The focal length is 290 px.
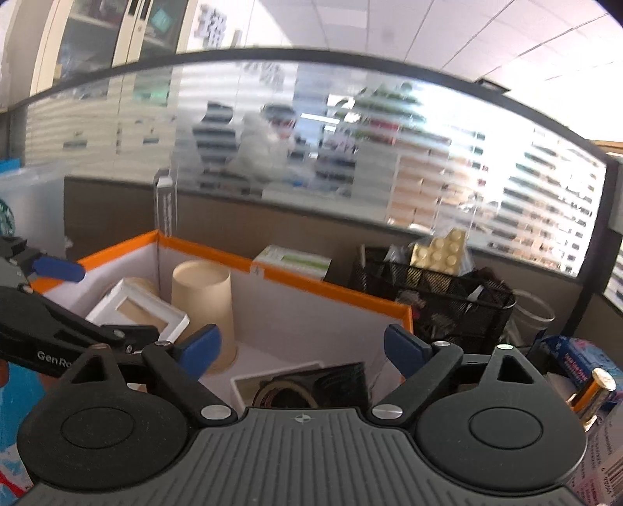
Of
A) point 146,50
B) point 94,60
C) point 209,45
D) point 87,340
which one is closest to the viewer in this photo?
point 87,340

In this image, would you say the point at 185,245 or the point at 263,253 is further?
the point at 263,253

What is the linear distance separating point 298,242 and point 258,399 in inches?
9.51

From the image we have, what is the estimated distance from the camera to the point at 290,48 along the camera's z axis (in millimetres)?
308

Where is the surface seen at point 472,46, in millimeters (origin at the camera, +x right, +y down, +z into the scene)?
(2002, -2454, 2240)

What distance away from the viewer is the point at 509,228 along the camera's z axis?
12.75 inches

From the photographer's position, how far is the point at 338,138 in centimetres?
34.0

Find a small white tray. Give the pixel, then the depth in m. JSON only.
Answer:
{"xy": [243, 383], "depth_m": 0.212}

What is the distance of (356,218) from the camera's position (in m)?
0.367

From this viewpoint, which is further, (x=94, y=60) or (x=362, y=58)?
(x=94, y=60)

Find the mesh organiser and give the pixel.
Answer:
(440, 300)

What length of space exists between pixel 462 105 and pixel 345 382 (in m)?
0.342

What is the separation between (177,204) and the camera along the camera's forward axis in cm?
41.2

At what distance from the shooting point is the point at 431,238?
0.348 metres

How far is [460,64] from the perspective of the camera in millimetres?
2898

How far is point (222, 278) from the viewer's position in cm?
25.4

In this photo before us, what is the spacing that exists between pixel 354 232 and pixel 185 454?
347 millimetres

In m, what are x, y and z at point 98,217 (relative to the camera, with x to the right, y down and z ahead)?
(-0.387, -0.078, 0.457)

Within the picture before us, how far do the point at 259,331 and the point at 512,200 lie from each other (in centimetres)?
36.1
